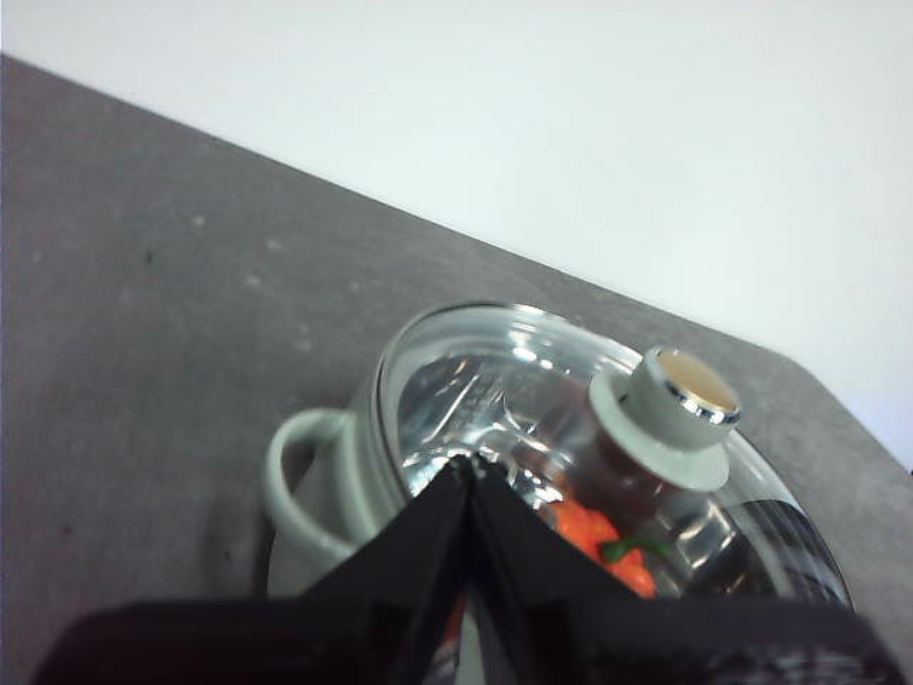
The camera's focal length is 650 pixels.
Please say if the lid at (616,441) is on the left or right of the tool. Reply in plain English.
Should be right.
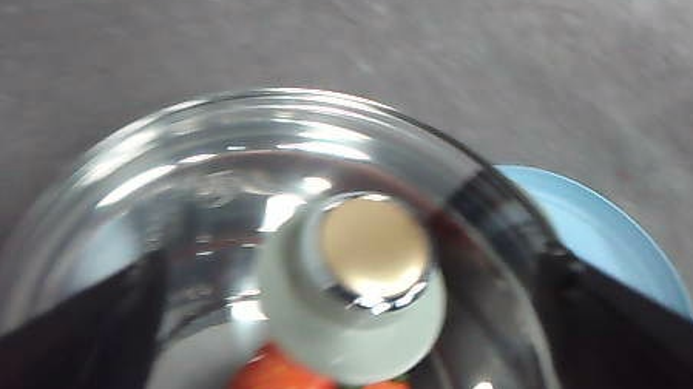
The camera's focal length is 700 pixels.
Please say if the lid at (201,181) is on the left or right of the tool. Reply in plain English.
Should be left.
